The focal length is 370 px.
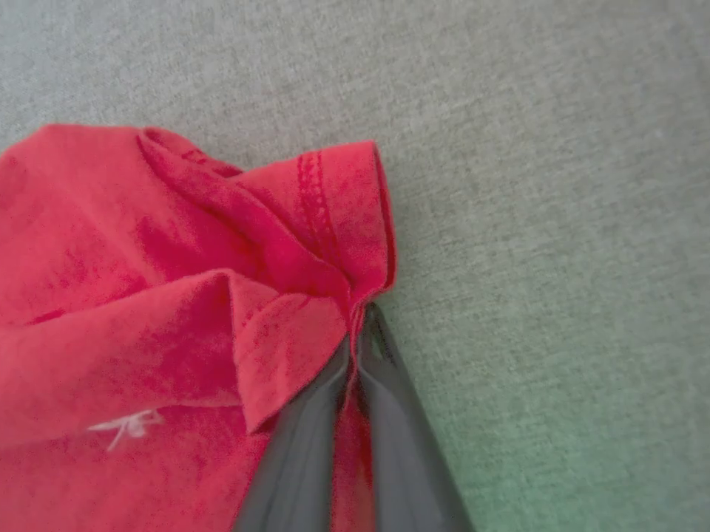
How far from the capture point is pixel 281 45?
111 mm

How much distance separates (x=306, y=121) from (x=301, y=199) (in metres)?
0.026

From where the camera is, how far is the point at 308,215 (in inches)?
3.84

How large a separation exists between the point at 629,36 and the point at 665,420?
0.097 metres

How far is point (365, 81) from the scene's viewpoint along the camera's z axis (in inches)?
4.08

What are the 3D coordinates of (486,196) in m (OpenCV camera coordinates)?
(0.034, -0.018, 0.094)

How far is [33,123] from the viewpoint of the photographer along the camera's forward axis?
0.128m

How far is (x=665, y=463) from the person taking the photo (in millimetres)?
84

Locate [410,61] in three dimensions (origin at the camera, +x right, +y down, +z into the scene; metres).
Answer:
(0.015, -0.058, 0.102)

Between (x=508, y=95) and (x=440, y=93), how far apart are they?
1.8 cm

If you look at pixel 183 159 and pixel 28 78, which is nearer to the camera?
pixel 183 159

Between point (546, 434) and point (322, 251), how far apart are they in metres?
0.073

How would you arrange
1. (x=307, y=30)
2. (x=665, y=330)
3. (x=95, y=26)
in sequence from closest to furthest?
(x=665, y=330) → (x=307, y=30) → (x=95, y=26)

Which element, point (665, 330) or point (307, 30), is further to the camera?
point (307, 30)

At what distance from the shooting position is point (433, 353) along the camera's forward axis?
9.4 centimetres

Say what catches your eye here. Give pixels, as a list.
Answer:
- hem [327,199]

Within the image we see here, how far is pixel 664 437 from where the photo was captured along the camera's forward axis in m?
0.084

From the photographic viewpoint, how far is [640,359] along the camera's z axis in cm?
8.6
